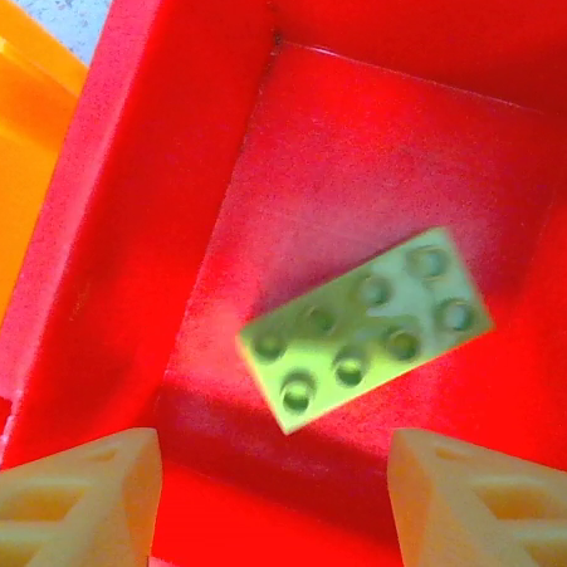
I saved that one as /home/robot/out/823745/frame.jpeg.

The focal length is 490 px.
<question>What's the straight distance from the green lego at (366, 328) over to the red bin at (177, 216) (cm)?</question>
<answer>My estimate is 5.8 cm.</answer>
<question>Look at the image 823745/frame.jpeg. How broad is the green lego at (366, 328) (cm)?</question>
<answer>Somewhere near 3.1 cm.</answer>
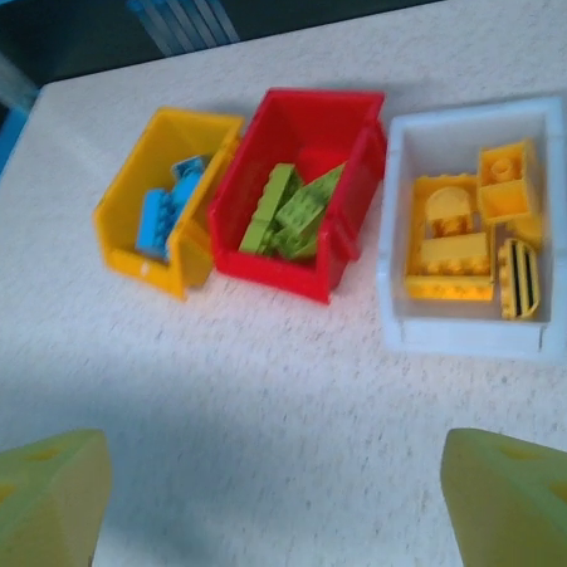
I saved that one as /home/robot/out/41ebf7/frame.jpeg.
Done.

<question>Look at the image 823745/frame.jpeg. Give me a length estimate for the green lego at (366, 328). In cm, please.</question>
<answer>I'd guess 6.3 cm.</answer>
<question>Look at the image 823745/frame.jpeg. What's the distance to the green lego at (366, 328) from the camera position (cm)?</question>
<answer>Maybe 13.2 cm.</answer>
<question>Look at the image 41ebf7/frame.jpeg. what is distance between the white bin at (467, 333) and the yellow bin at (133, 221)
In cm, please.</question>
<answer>The distance is about 35.5 cm.</answer>
